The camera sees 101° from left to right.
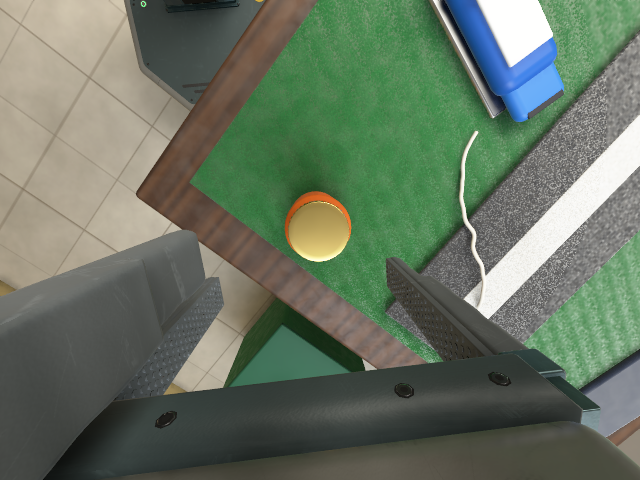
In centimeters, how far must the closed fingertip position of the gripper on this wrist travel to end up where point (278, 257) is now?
40.0

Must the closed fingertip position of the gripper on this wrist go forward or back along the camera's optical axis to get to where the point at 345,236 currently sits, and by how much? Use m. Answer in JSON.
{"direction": "forward", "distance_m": 0.195}

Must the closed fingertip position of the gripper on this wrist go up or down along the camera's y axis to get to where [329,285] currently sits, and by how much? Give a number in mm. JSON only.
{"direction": "down", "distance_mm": 73}

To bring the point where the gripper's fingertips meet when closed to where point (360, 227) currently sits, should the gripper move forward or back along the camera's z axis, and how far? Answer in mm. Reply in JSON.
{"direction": "forward", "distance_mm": 377}

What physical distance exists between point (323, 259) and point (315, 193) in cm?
12.4

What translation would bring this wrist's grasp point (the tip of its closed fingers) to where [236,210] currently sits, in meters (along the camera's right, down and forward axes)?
(-0.167, -0.096, 0.358)

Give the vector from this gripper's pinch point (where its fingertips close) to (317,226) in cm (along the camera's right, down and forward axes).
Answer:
(0.8, -5.3, 19.0)

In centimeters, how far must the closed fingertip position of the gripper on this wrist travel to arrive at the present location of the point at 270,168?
39.8

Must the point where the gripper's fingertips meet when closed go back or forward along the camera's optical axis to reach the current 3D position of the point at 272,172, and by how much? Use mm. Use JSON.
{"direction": "forward", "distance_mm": 344}

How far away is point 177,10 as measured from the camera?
917 millimetres

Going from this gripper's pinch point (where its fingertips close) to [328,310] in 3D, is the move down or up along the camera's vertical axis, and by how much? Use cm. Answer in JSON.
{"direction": "down", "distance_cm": 13.7}

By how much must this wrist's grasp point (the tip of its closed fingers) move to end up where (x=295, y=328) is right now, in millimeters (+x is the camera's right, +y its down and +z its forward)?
(-83, 310, 807)

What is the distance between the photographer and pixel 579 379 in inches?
27.45

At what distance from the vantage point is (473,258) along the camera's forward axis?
0.588 meters

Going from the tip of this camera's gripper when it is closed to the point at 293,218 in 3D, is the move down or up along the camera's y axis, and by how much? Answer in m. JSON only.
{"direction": "up", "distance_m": 0.065}

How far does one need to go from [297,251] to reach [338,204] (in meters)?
0.100

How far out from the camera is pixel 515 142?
556 mm

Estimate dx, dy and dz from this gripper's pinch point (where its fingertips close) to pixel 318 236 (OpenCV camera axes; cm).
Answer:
(1.0, -3.8, 19.4)

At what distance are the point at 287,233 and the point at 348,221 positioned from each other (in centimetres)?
10.1

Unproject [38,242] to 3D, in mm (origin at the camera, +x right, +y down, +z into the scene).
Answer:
(-1433, 13, 1334)
